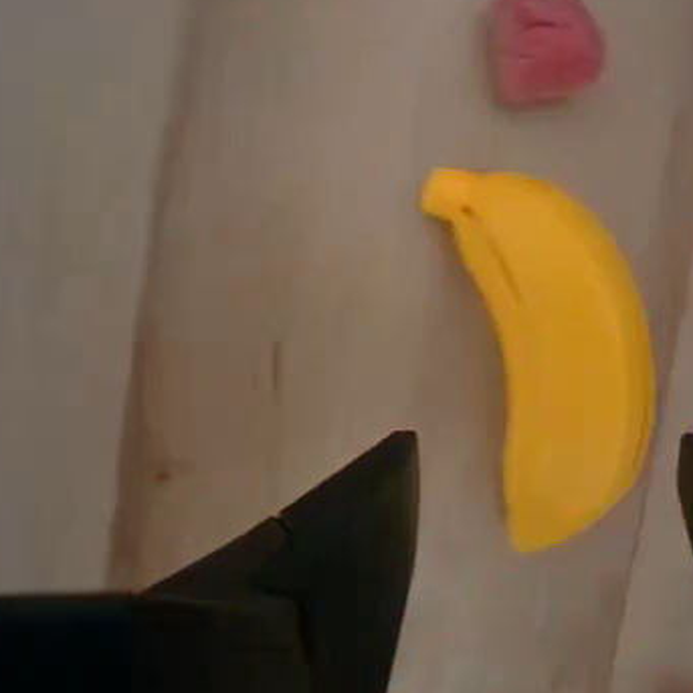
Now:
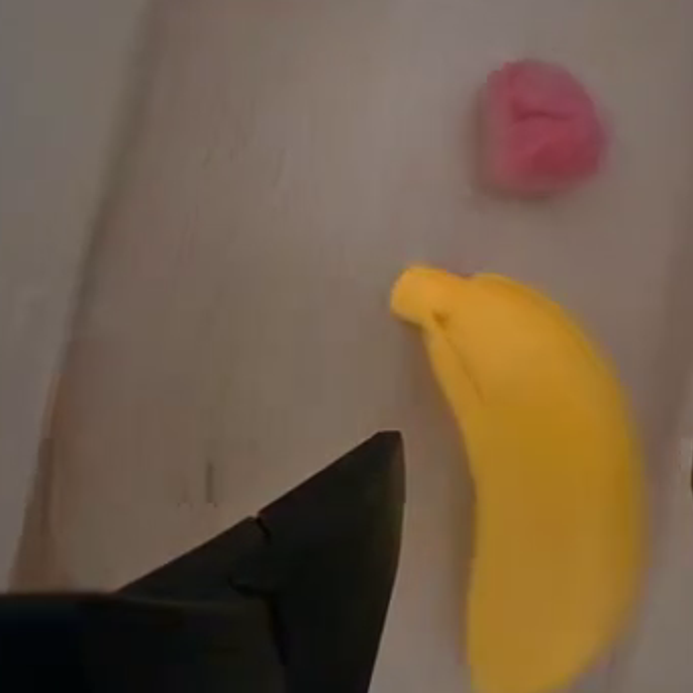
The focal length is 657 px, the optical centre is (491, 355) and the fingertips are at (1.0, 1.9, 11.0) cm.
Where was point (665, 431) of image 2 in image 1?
[671, 315]
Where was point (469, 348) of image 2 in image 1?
[493, 232]
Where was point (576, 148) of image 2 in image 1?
[577, 57]
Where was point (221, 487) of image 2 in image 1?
[284, 367]
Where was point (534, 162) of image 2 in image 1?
[539, 73]
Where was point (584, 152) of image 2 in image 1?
[584, 60]
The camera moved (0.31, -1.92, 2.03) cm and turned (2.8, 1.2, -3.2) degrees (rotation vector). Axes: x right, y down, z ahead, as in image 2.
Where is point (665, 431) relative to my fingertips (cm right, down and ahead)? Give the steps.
Match in image 1: (671, 315)
Lens distortion: small
With the camera's turn undone = (671, 315) rotated by (-2.8, -1.2, 3.2) degrees = (657, 357)
Parallax in y = 357 − 431 = -74 px
Pixels from centre = 357 − 355 = 2 px
Depth = (focal length × move down − pixels from centre × move ahead) ÷ parallax = (657 × (-1.92) − 2 × 2.03) ÷ (-74) = (-1261.44 − 4.06) ÷ (-74) = -1265.5 ÷ (-74) = 17.1 cm
Right of the camera = (x − centre x) × depth ÷ focal length = (665 − 491) × 17.1 ÷ 657 = 4.5 cm
Down from the camera = (y − centre y) × depth ÷ focal length = (431 − 355) × 17.1 ÷ 657 = 2.0 cm
From the fingertips = (right, down, depth) − fingertips = (4.5, 2.0, 17.1) − (1.0, 1.9, 11.0) = (3.5, 0.1, 6.1) cm
Between the fingers? no
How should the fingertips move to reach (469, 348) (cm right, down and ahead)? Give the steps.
Match in image 1: (493, 232)
Lens distortion: small
With the camera's turn undone = (493, 232) rotated by (-2.8, -1.2, 3.2) degrees = (485, 265)
Parallax in y = 265 − 348 = -83 px
Pixels from centre = 265 − 355 = -90 px
Depth = (focal length × move down − pixels from centre × move ahead) ÷ parallax = (657 × (-1.92) − (-90) × 2.03) ÷ (-83) = (-1261.44 − (-182.7)) ÷ (-83) = -1078.74 ÷ (-83) = 13.0 cm
Right of the camera = (x − centre x) × depth ÷ focal length = (469 − 491) × 13.0 ÷ 657 = -0.4 cm
Down from the camera = (y − centre y) × depth ÷ focal length = (348 − 355) × 13.0 ÷ 657 = -0.1 cm
From the fingertips = (right, down, depth) − fingertips = (-0.4, -0.1, 13.0) − (1.0, 1.9, 11.0) = (-1.4, -2.0, 2.0) cm
Between the fingers? no
